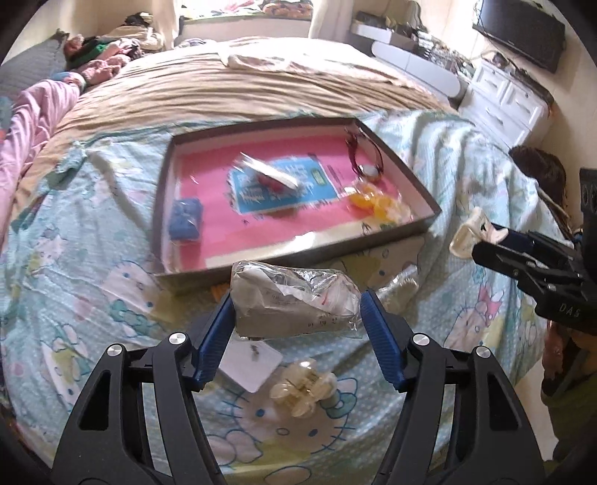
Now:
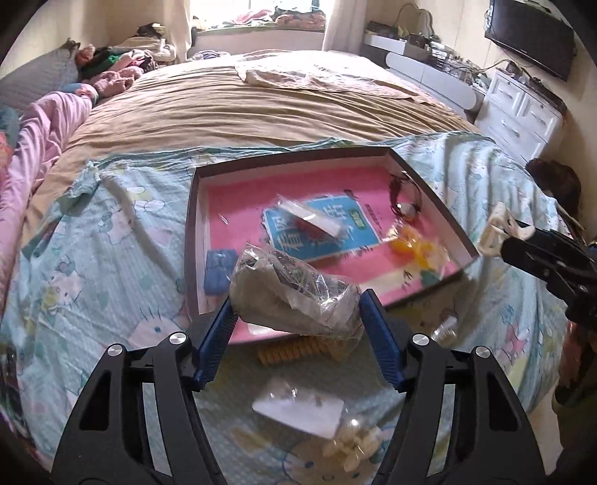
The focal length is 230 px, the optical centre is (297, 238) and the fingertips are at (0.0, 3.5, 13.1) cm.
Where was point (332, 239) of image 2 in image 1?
[292, 193]
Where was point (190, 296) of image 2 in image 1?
[156, 242]
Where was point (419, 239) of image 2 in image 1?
[378, 195]
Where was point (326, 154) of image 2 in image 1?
[293, 122]
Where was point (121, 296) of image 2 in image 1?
[97, 250]
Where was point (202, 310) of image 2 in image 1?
[167, 256]
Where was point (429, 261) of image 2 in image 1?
[389, 214]
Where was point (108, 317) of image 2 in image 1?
[85, 270]
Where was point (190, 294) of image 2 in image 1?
[156, 240]
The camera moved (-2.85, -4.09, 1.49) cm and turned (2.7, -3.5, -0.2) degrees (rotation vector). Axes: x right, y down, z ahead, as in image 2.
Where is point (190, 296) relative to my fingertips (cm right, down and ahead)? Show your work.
Same point in image 1: (156, 242)
Lens distortion: too large to triangulate
Depth by eye ≈ 17.0 cm
Right of the camera ≈ -8.9 cm
Down from the camera ≈ 4.8 cm
Offset = (right, down, depth) - fingertips = (-8.9, 4.8, 17.0) - (0.0, 3.5, 13.1) = (-8.9, 1.3, 3.9) cm
Would the fingertips close on that exact spot? no
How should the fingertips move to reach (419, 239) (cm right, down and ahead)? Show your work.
Same point in image 1: (378, 195)
Lens distortion: too large to triangulate
Depth by eye ≈ 24.3 cm
Right of the camera ≈ 14.2 cm
Down from the camera ≈ 0.2 cm
Offset = (right, down, depth) - fingertips = (14.2, 0.2, 24.3) - (0.0, 3.5, 13.1) = (14.2, -3.3, 11.2) cm
Would the fingertips close on that exact spot? no
